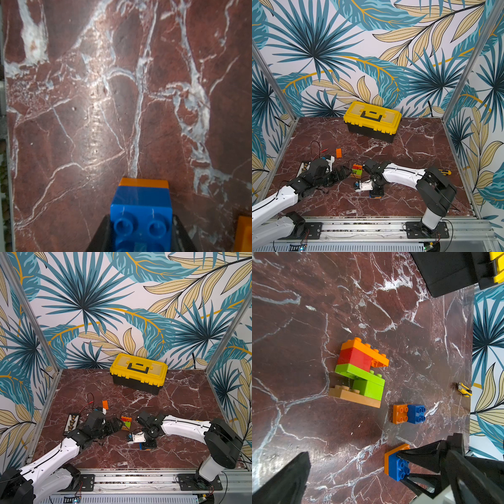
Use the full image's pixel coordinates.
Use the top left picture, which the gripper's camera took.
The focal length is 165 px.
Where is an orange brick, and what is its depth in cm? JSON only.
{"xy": [145, 183], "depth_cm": 10.6}
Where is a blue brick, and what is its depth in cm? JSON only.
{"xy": [140, 208], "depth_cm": 8.4}
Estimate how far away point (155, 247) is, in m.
0.083
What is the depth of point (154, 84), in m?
0.102
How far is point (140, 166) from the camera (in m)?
0.111
